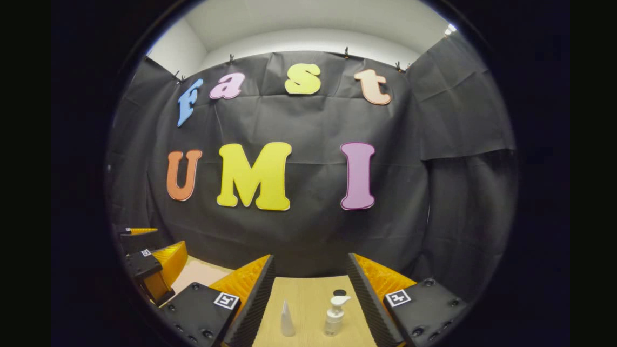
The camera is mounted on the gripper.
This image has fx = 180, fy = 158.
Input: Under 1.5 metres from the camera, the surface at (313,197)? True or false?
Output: true
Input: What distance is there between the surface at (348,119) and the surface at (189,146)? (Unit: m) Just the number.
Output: 0.841
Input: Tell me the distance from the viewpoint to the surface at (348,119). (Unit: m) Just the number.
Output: 0.794
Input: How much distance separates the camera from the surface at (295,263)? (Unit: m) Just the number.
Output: 0.735
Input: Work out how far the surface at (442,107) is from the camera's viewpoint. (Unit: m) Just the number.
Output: 0.702
